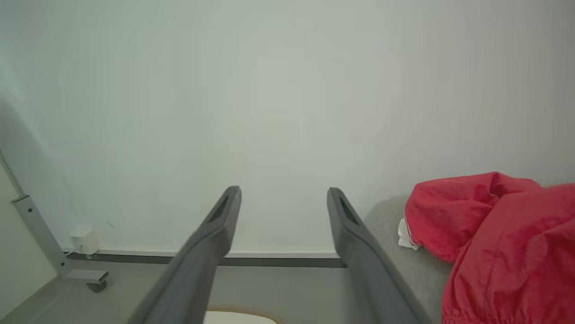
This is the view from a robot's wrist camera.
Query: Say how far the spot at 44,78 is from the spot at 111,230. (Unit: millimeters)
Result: 552 mm.
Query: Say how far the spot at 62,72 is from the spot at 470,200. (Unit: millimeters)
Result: 1015 mm.
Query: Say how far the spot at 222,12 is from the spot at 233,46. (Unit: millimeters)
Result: 74 mm.
